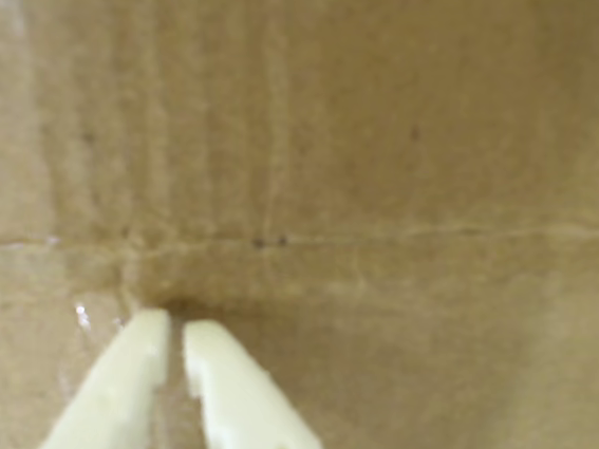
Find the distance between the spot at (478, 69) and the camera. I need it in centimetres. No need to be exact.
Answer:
9 cm
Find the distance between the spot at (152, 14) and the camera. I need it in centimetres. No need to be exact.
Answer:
9 cm
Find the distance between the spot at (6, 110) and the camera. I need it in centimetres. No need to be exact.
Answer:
9 cm
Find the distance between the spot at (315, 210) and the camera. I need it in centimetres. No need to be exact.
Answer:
9 cm
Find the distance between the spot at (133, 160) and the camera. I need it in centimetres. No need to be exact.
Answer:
9 cm
